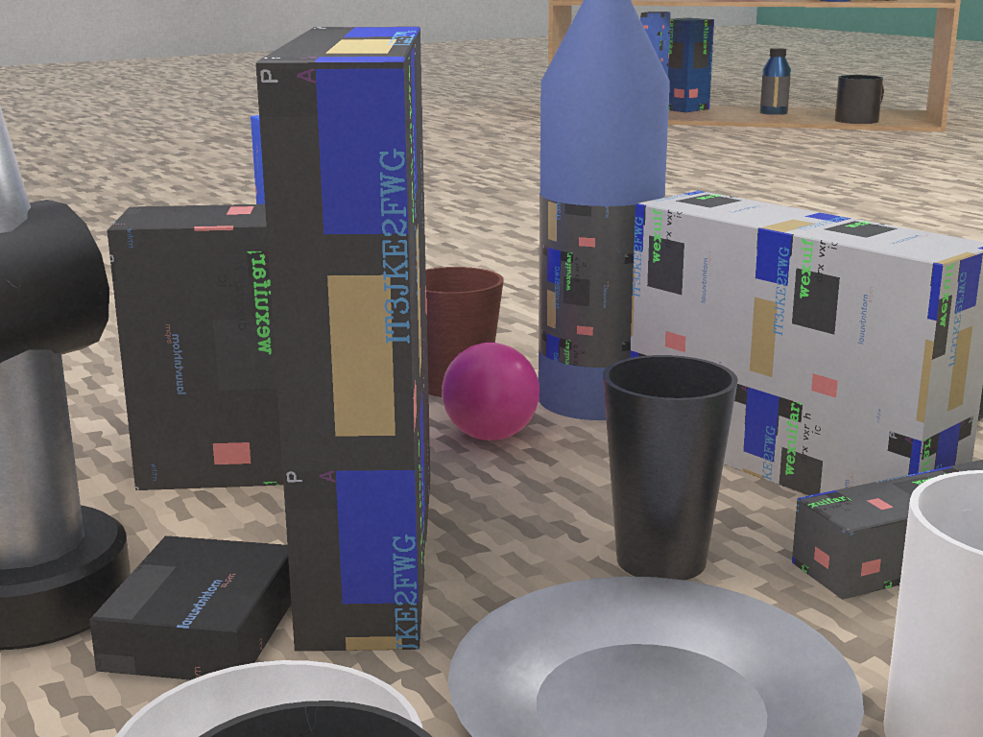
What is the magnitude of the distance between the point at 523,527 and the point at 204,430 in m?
0.207

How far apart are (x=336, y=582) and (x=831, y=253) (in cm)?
34.0

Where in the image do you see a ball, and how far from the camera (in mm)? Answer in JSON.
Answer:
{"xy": [491, 391], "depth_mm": 808}

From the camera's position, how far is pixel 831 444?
738 millimetres

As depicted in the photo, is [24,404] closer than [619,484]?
Yes

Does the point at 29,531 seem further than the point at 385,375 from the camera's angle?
Yes

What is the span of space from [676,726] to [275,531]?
28.4 cm

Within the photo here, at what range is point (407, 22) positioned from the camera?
3966 millimetres

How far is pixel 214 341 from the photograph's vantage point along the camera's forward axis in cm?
74.3

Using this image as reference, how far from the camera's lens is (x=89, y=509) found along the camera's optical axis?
66.7 centimetres

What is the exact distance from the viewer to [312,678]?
0.526 m

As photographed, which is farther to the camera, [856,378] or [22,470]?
[856,378]

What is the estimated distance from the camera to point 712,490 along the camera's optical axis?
2.125ft

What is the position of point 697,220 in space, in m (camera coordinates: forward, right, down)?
(0.776, 0.129, -0.093)

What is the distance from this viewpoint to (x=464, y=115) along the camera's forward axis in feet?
7.809

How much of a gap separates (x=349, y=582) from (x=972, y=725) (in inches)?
10.94

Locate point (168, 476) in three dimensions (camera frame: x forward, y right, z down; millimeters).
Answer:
(770, -202, 67)

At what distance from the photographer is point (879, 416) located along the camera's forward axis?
27.89 inches
